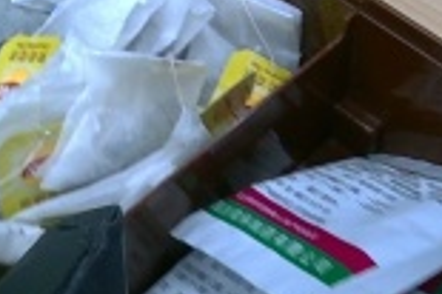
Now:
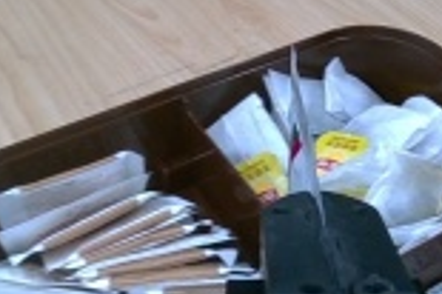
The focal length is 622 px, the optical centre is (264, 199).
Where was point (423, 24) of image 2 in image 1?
out of view
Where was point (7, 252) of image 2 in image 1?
out of view
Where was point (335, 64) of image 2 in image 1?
out of view
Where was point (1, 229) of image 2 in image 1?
out of view
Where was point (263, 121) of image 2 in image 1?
out of view
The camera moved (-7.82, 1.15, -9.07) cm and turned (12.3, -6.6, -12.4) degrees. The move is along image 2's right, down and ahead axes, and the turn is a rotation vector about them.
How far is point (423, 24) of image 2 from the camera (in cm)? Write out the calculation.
In image 1: out of view, so can't triangulate
Depth: about 43.7 cm
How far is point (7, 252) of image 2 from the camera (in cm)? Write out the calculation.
In image 1: out of view, so can't triangulate
Depth: about 25.9 cm
